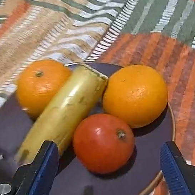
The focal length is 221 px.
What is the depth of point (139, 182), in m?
0.164
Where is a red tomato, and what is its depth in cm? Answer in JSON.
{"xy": [103, 144], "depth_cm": 16.0}
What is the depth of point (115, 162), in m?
0.162
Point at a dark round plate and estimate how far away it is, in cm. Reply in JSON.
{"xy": [150, 167], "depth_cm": 17.2}
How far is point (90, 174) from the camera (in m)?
0.186
